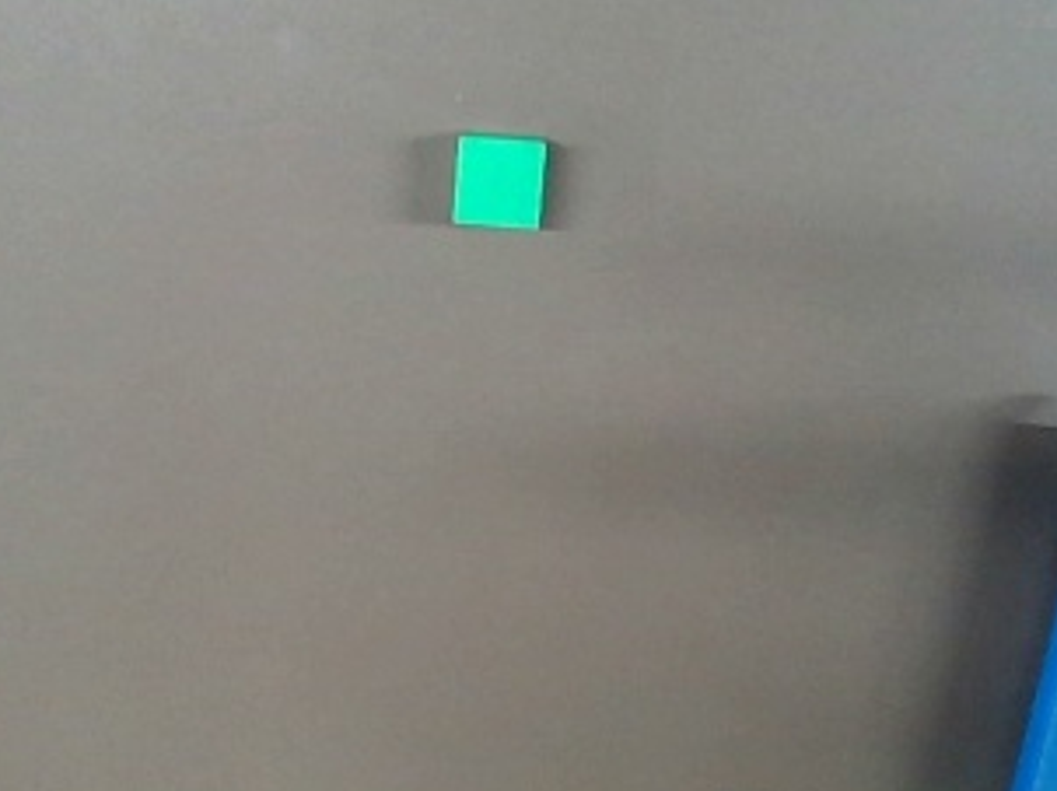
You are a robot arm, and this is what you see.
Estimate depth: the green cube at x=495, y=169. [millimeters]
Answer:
Looks like 553 millimeters.
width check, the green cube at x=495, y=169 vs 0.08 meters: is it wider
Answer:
Nope
